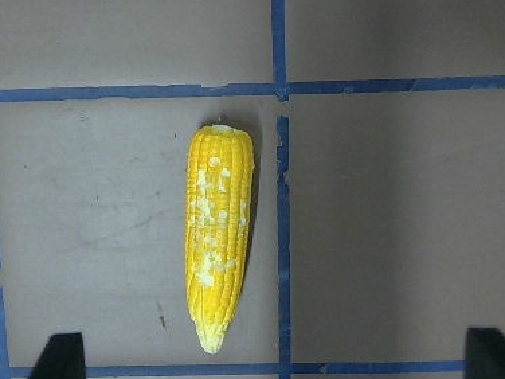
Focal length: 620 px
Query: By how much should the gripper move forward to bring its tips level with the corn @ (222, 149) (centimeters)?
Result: 29.1 centimeters.
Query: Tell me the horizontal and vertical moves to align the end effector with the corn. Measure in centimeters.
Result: Shift 1.2 centimeters to the left and 0.6 centimeters up.
